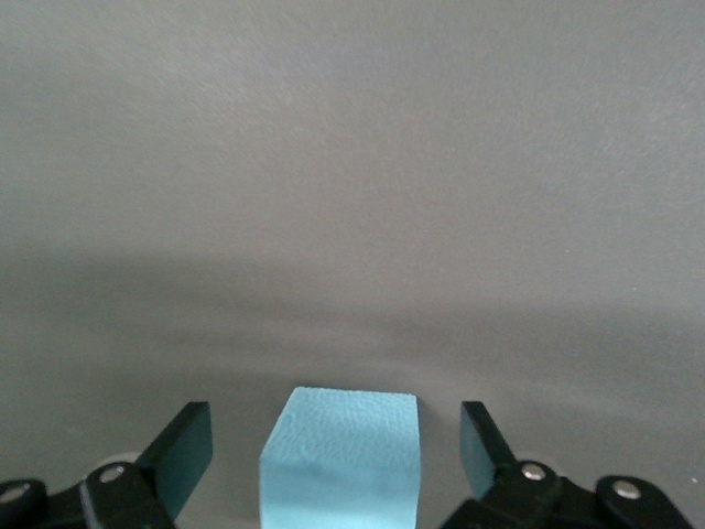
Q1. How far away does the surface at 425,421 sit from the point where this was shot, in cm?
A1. About 20.8 centimetres.

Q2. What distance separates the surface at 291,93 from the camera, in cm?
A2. About 18.9 centimetres.

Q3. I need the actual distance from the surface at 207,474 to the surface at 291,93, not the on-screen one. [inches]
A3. 7.7 inches or so.

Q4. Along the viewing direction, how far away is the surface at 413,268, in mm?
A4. Around 196 millimetres.

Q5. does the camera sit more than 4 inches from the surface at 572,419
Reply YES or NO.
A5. YES.

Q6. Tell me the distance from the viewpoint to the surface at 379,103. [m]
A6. Roughly 0.187 metres from the viewpoint.

